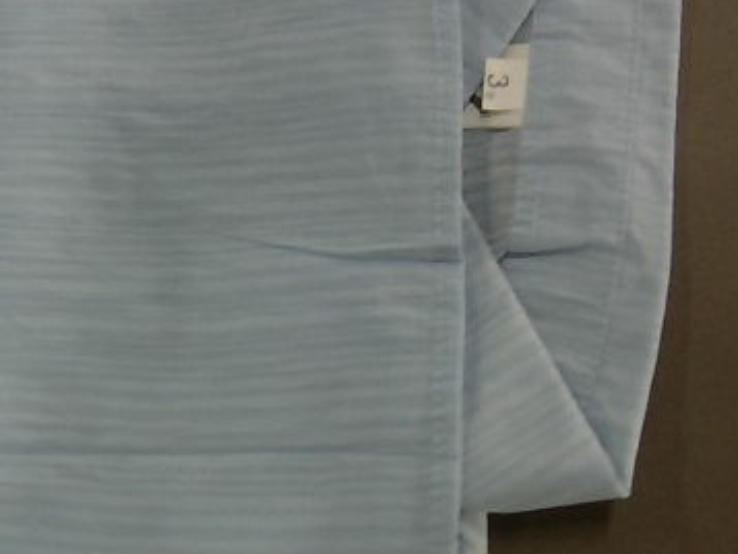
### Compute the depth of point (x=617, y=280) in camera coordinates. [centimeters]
approx. 26 cm

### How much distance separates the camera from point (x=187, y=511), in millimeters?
approx. 263 mm

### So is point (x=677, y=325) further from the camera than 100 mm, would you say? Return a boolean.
true

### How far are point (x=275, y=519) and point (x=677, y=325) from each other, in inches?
approx. 5 in

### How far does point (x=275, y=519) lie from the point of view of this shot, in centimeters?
approx. 26 cm

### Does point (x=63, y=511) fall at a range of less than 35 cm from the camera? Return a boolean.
true

